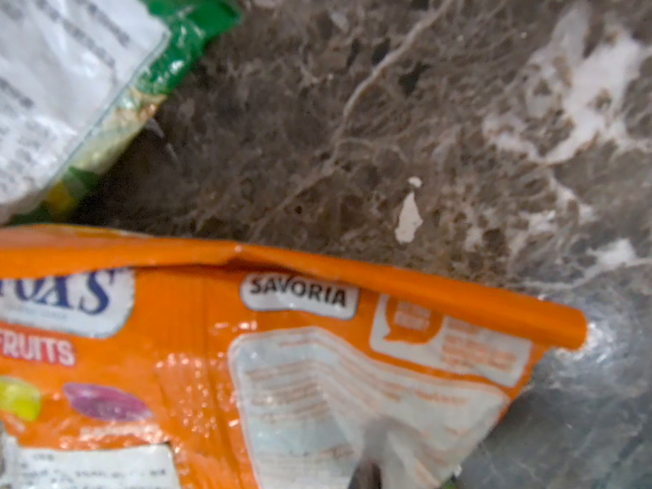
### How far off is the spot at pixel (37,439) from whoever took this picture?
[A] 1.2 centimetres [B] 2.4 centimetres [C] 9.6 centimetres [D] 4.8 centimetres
[C] 9.6 centimetres

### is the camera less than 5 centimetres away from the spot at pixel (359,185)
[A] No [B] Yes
[A] No

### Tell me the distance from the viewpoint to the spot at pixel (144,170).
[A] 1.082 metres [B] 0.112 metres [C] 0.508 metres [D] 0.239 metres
[B] 0.112 metres

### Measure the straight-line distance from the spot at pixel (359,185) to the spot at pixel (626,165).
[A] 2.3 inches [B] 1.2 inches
[A] 2.3 inches

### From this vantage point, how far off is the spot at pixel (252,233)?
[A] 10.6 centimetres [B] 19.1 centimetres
[A] 10.6 centimetres

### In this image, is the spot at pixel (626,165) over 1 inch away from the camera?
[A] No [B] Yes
[B] Yes

